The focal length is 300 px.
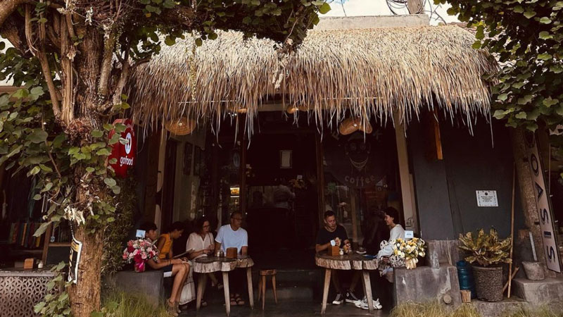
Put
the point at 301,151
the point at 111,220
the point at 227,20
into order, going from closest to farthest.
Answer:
the point at 111,220
the point at 227,20
the point at 301,151

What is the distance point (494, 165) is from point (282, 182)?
15.8ft

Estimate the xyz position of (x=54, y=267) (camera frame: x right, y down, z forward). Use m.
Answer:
(-2.05, 0.98, 2.71)

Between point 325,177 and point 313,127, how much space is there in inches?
43.1

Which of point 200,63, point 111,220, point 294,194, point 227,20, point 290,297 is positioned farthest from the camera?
point 294,194

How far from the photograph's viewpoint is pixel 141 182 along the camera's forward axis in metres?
4.71

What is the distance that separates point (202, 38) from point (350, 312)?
3.91 meters

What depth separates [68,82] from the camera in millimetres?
2430

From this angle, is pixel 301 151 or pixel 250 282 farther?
pixel 301 151

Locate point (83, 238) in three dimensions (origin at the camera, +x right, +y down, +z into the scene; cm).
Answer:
(-157, 63, 238)

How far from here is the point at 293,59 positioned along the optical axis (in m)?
3.95

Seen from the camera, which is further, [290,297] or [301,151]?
[301,151]

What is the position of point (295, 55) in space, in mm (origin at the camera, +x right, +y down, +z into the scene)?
(181, -1356, 3949)

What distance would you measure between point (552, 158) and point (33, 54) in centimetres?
728

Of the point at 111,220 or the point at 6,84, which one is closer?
the point at 111,220

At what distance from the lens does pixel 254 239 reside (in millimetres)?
8477

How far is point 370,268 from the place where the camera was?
410cm

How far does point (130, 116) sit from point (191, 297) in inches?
107

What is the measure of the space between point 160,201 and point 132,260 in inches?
56.3

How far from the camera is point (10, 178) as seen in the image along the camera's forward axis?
202 inches

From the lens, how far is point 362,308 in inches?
167

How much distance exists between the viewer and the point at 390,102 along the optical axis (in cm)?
390

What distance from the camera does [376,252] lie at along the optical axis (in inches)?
199
